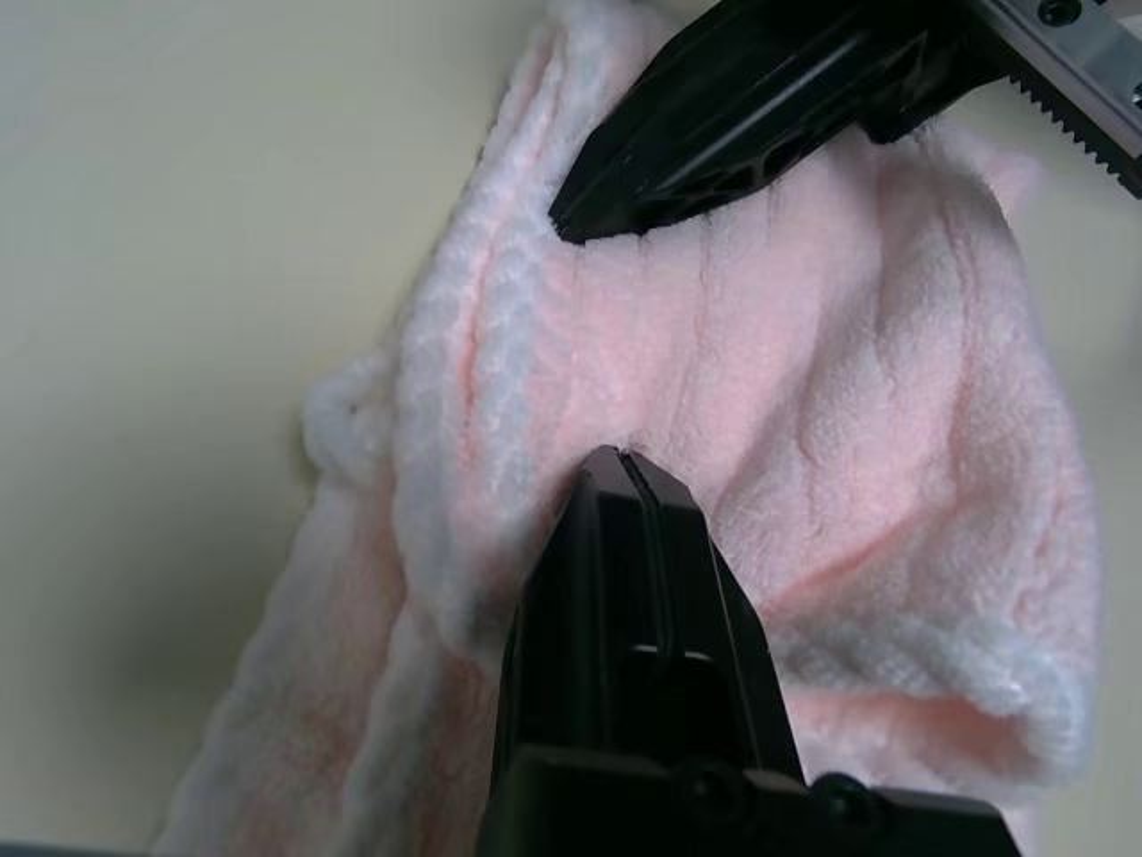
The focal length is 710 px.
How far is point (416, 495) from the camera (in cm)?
12.4
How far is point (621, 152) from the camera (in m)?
0.157
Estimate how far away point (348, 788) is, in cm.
11.3
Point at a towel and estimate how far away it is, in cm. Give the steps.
Position in the image: (855, 449)
Edge pixels: (304, 428), (1076, 428)
Apparent size = 1076 - 304 = 772 px
Real size ~ 15.3 cm
Depth = focal length * real size / apparent size = 710 * 15.3 / 772 = 14.1 cm
